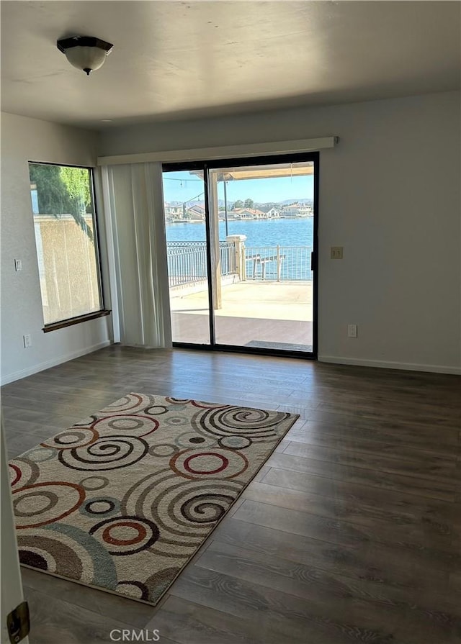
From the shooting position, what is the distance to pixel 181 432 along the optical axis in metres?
3.46

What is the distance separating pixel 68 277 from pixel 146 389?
1869 millimetres

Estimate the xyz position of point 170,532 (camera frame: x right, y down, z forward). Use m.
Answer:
(-0.29, 1.01, 2.37)

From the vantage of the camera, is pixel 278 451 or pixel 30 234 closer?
pixel 278 451

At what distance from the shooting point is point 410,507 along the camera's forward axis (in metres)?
2.51

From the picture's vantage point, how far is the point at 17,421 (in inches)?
148

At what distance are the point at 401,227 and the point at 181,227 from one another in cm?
240

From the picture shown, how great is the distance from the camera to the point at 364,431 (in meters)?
3.40

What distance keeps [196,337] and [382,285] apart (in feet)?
7.39

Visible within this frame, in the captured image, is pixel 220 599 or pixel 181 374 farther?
pixel 181 374

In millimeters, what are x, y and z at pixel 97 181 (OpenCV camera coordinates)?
(-1548, -1636, 5777)

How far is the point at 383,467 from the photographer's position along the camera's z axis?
291 centimetres

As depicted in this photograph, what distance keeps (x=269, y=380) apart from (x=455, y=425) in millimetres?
1637

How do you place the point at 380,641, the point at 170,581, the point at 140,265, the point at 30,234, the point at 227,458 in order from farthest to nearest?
the point at 140,265 > the point at 30,234 > the point at 227,458 > the point at 170,581 > the point at 380,641

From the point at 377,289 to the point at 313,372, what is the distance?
1003 millimetres

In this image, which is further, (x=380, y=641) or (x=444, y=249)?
(x=444, y=249)

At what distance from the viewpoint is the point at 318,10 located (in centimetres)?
244

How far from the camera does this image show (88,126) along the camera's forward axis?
211 inches

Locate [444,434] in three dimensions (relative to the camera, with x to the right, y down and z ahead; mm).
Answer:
(1431, 755, 3311)

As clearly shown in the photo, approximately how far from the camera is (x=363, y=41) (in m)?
2.87

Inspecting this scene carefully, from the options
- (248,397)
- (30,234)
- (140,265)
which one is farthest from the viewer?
(140,265)

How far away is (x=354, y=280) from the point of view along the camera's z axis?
4.83m

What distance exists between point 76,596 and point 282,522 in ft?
3.20
